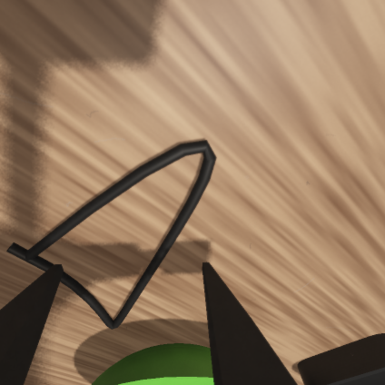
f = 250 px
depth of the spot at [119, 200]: 11.9 cm
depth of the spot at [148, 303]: 17.0 cm
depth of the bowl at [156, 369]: 15.6 cm
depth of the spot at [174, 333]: 19.5 cm
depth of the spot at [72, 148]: 10.2 cm
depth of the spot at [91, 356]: 20.8 cm
